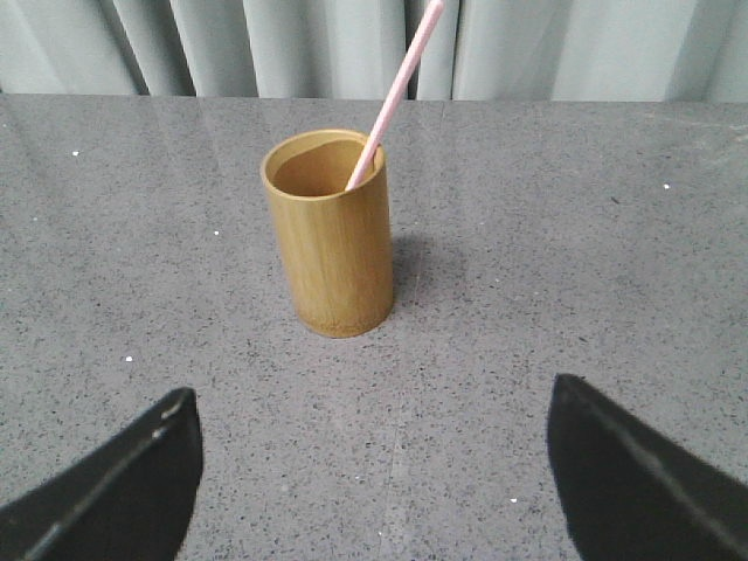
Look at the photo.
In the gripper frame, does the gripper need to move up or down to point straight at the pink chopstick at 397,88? It's up in the gripper's frame.
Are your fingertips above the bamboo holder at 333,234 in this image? No.
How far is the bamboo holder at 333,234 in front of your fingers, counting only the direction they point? About 23.8cm along the axis.
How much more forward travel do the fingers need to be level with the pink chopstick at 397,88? Roughly 26.6cm ahead of the tips.
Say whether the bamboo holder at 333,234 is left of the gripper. yes
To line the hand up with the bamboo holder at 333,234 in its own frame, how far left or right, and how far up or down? It's 2.7cm left and 3.4cm down in the gripper's frame.
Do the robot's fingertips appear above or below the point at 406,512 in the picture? In the picture, the robot's fingertips are above the point at 406,512.
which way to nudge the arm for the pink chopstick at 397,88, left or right That's right.
